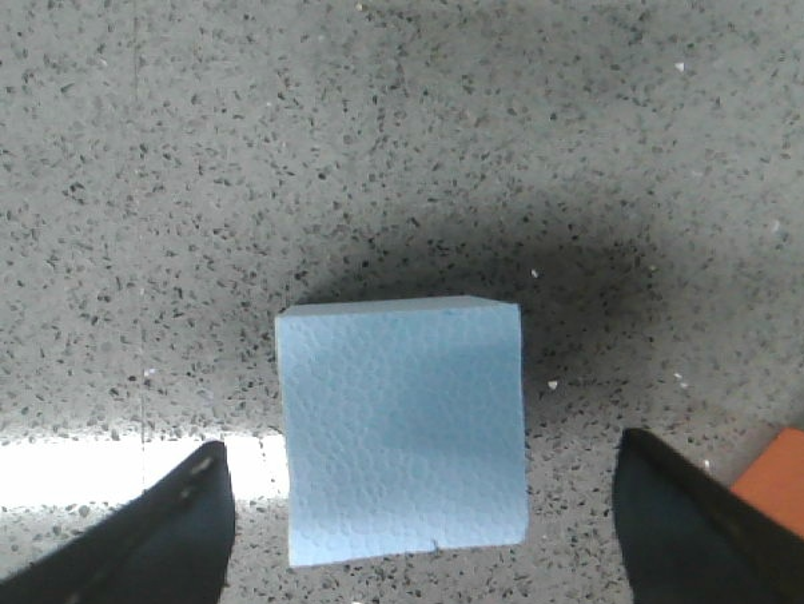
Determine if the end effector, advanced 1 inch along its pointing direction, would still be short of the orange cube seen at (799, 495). yes
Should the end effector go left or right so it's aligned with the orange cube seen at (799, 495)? Right!
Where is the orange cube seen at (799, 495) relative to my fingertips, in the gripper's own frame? Right 11.4 cm, then down 5.7 cm, then forward 7.6 cm
